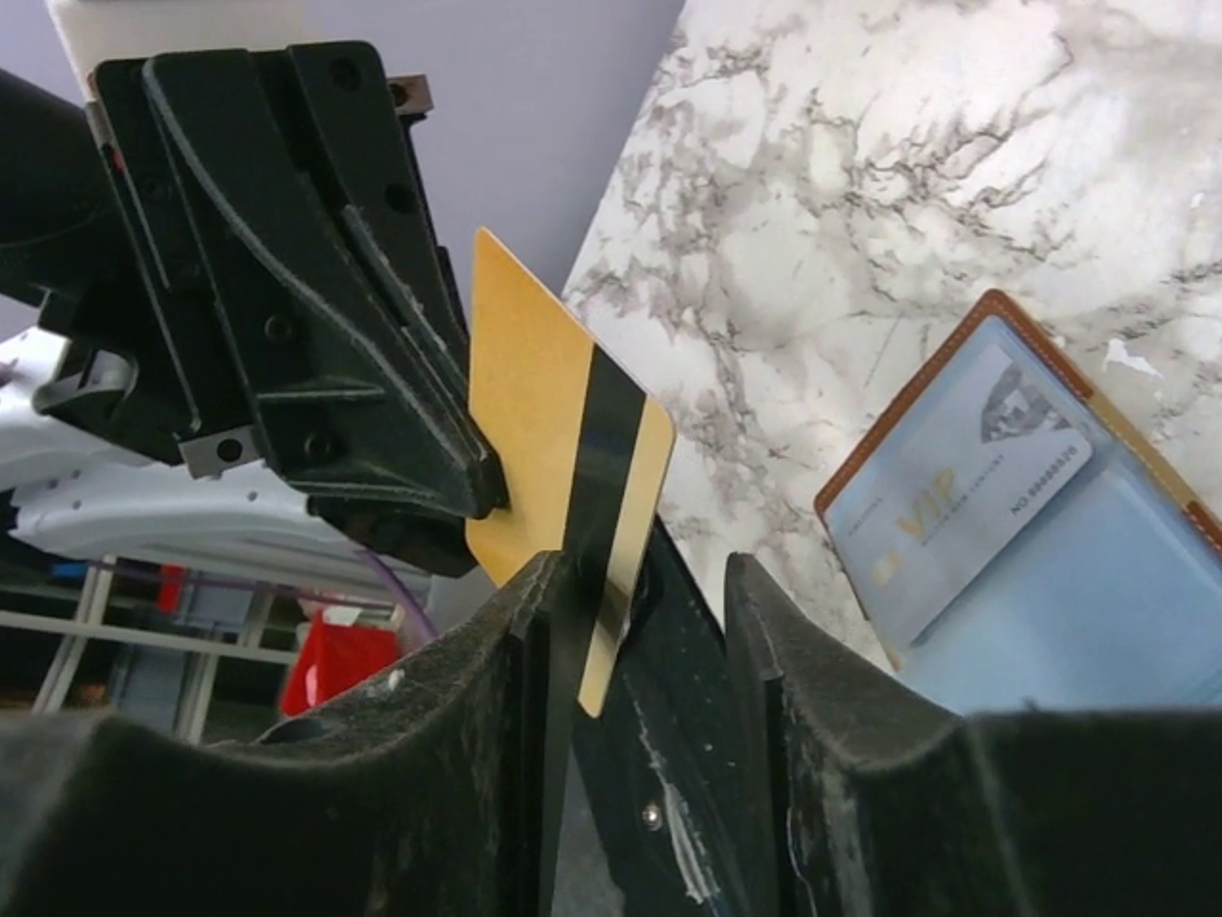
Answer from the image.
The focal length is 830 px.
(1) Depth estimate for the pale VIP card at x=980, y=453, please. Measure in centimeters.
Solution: That's 24.8 cm.
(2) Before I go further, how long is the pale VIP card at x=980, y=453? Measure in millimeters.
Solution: Somewhere around 90 mm.
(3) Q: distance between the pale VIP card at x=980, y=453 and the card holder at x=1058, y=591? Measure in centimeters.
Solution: roughly 5.0 cm
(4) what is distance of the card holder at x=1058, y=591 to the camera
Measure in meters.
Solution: Approximately 0.214 m.
